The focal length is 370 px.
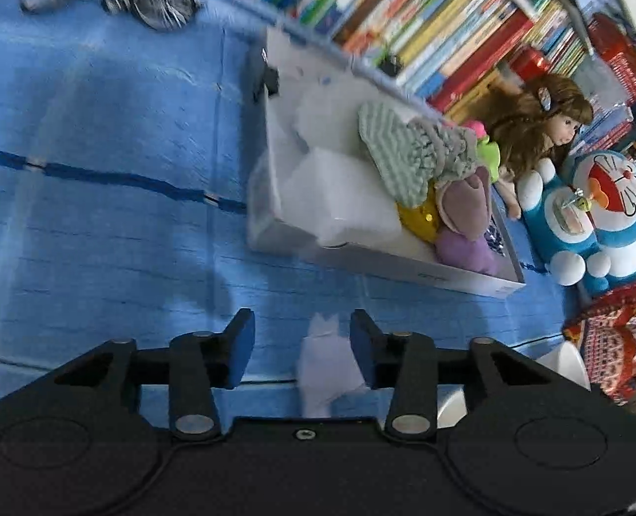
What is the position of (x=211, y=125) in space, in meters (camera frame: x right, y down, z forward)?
(-0.073, -0.091, 0.236)

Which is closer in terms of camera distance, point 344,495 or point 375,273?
point 344,495

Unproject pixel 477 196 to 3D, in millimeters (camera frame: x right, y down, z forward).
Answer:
(123, -46, 263)

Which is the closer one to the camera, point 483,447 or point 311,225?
point 483,447

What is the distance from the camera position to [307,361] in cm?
20.4

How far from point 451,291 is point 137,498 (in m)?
0.31

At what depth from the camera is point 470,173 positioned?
0.826ft

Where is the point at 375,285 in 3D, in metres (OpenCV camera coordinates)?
(0.041, 0.020, 0.262)

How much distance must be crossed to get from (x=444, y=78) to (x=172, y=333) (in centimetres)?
55.0

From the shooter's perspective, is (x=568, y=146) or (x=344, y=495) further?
(x=568, y=146)

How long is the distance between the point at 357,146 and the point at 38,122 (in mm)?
206

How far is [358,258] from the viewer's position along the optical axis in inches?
9.14

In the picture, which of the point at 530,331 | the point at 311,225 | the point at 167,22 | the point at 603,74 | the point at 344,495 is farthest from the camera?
the point at 603,74

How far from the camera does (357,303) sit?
246 millimetres

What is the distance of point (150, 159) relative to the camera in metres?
0.20

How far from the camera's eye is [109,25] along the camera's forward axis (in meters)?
0.22

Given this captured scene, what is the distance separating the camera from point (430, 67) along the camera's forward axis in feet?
1.65

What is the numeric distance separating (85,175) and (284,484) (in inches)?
7.33

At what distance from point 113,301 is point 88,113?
0.391 feet

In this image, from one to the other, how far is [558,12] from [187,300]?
2.244ft

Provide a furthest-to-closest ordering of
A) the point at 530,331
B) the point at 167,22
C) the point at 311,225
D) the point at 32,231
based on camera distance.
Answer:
1. the point at 530,331
2. the point at 167,22
3. the point at 311,225
4. the point at 32,231

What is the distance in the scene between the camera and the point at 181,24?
269 mm

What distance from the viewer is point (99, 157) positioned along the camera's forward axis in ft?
0.57
